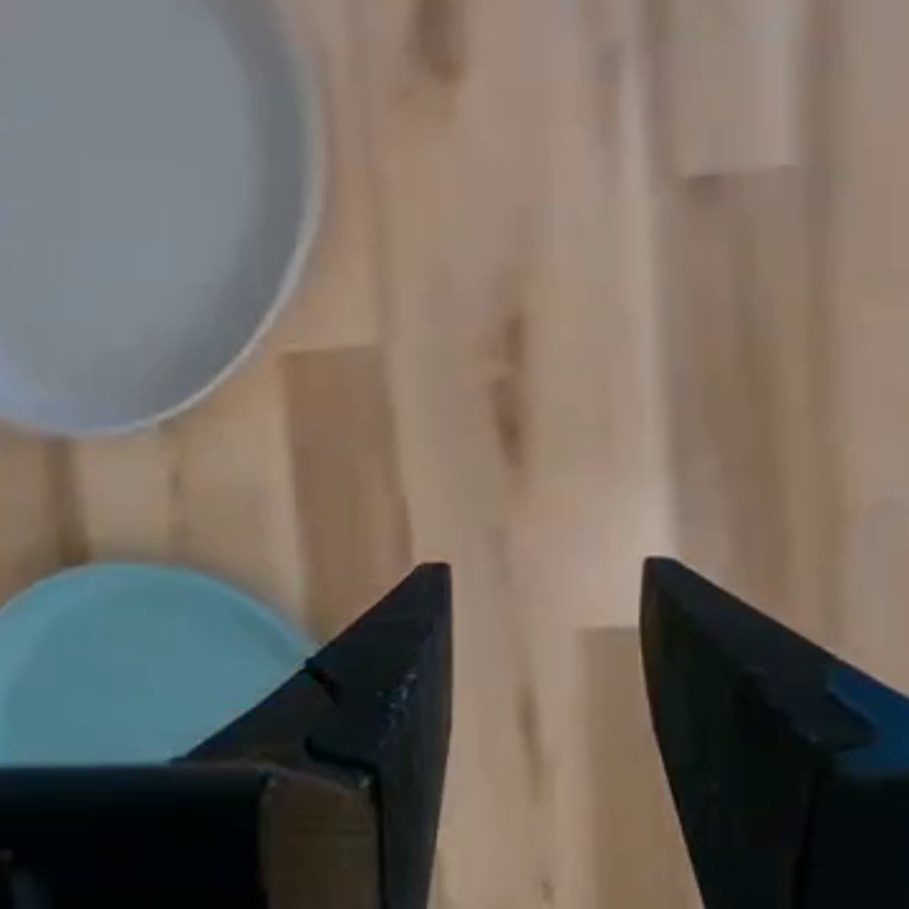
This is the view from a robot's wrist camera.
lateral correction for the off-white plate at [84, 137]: Left: 0.154 m.
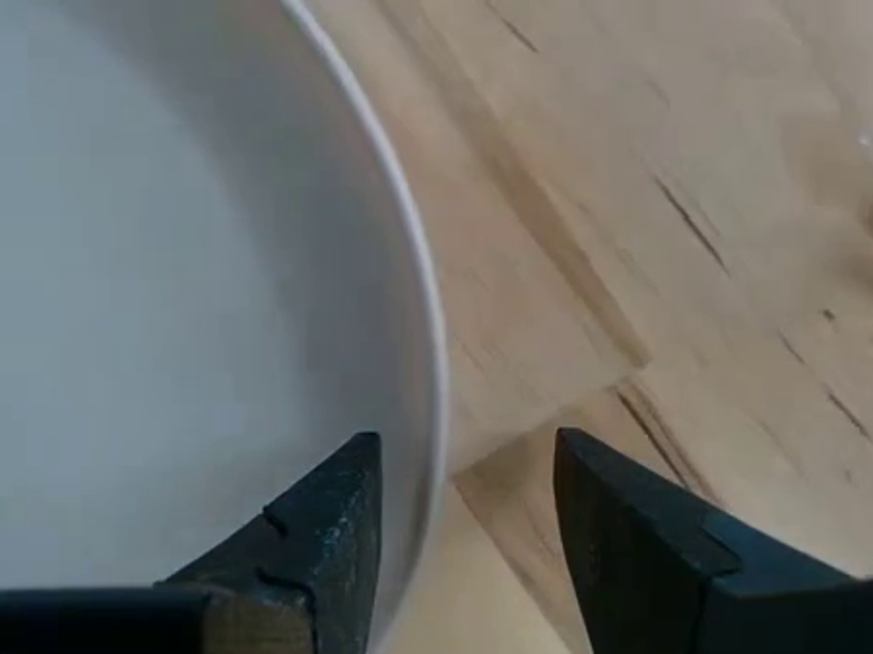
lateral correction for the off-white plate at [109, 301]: Left: 0.071 m.
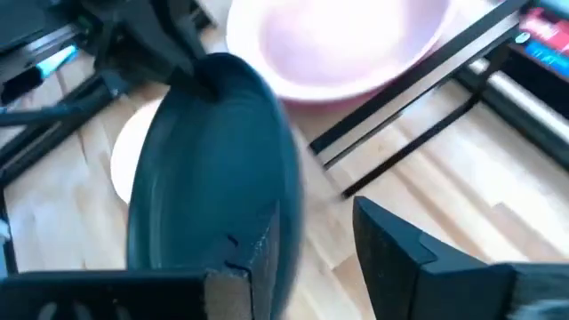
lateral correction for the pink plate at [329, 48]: Right: 0.026 m.
